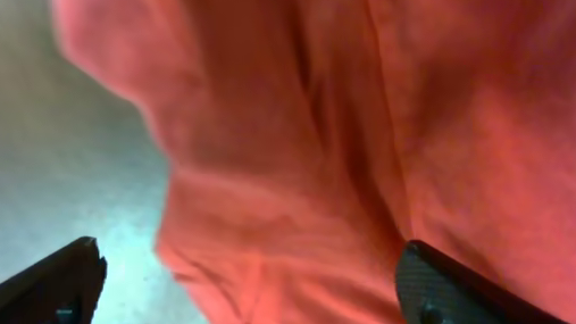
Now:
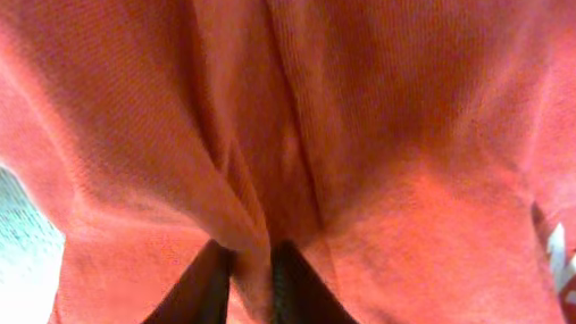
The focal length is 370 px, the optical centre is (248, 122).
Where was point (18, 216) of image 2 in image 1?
[136, 148]
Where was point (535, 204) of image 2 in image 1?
out of view
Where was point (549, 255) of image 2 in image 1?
out of view
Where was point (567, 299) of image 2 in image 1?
out of view
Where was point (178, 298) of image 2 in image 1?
on the gripper
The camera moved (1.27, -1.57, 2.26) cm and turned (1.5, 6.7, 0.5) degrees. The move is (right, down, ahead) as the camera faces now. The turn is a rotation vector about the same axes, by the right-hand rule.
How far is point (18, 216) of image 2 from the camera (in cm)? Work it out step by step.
Same point in image 1: (136, 148)
Lens distortion: small
With the camera's turn undone = (136, 148) rotated by (-1.5, -6.7, -0.5) degrees = (87, 160)
Shift in x = 87 - 18 = 69 px
Pixels from centre = 87 - 248 = -161 px
Depth = (focal length * move right - pixels from centre * move ahead) / shift = (370 * 1.27 - (-161) * 2.26) / 69 = (469.9 - (-363.86)) / 69 = 833.76 / 69 = 12.1 cm
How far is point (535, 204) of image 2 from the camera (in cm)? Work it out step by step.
Same point in image 1: out of view, so can't triangulate
Depth ≈ 9.8 cm
